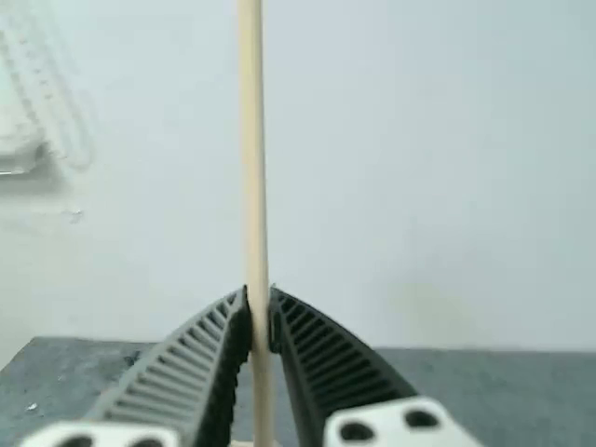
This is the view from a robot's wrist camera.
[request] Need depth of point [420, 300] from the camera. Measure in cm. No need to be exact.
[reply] I'd say 45 cm.
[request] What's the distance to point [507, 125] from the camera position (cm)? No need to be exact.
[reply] It's about 36 cm away.
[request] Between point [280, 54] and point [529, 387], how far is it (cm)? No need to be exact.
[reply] That's roughly 40 cm.
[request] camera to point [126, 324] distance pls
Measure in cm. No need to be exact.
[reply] That's 52 cm.
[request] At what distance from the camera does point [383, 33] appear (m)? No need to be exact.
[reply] Looks like 0.35 m.
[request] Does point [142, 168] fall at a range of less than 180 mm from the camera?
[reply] no
